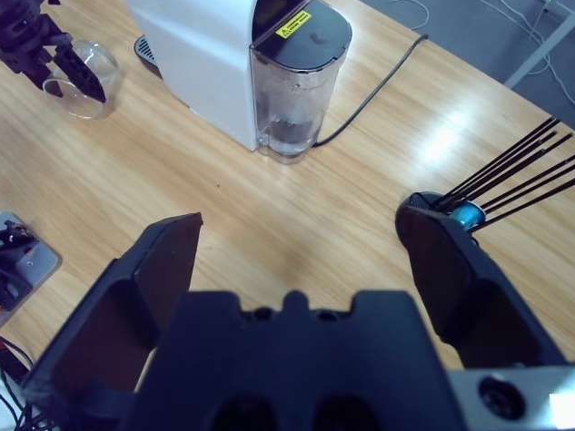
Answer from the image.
<question>For this image, determine the depth of the spot at x=553, y=40.</question>
<answer>About 1141 mm.</answer>
<question>how far is the spot at x=243, y=224 from the spot at x=49, y=279 in real life</question>
<answer>It comes to 243 mm.</answer>
<question>The spot at x=459, y=52 is how far from the camera?</question>
<answer>1623 mm or so.</answer>
<question>Which is the more distant of the spot at x=49, y=279 and the spot at x=281, y=27?</question>
<answer>The spot at x=49, y=279 is deeper.</answer>
<question>Along the viewing direction, how far away is the spot at x=43, y=144?</question>
<answer>It's roughly 393 mm from the lens.</answer>
<question>How far does the spot at x=37, y=207 lie from the point of view of this shot?</question>
<answer>It's roughly 359 mm from the lens.</answer>
<question>does the spot at x=243, y=224 sit further than 300 mm away from the lens</question>
<answer>yes</answer>
